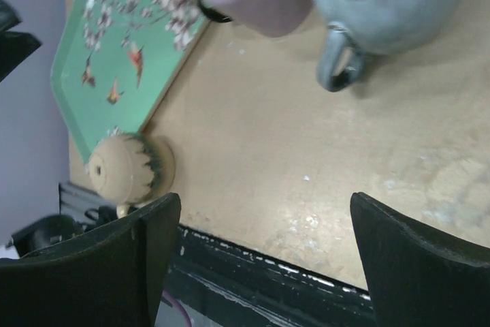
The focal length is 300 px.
Viewing this photo on a small screen that starts at the top and scrolls down, which of the mug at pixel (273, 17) or the handle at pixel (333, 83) comes into view last?
=> the handle
Is the pixel column number of the handle higher than that of the image's centre column?
=> yes
Would panning the wrist camera slightly right bring the handle nearer the image centre?
=> yes
